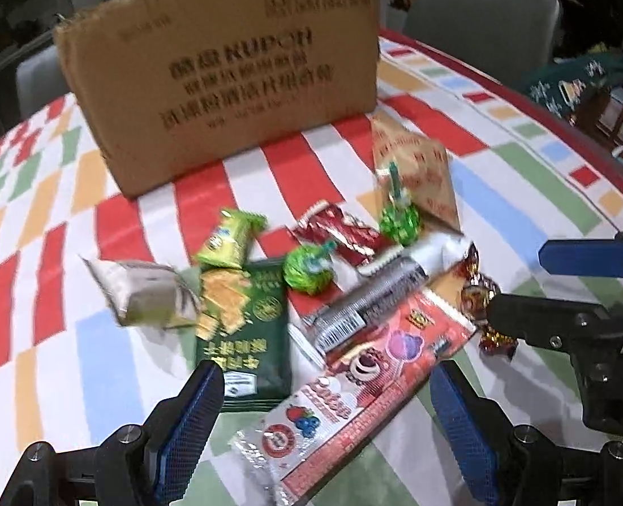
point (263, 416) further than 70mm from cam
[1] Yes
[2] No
1
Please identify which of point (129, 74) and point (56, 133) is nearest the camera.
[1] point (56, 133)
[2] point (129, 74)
2
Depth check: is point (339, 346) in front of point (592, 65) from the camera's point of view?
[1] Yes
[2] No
1
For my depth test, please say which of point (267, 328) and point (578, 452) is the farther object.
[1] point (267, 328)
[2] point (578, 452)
1
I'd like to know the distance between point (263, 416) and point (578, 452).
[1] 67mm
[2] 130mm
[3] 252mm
2
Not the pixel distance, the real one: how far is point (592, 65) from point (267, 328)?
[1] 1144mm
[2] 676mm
2
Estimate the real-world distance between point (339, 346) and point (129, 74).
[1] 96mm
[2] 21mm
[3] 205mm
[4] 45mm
3
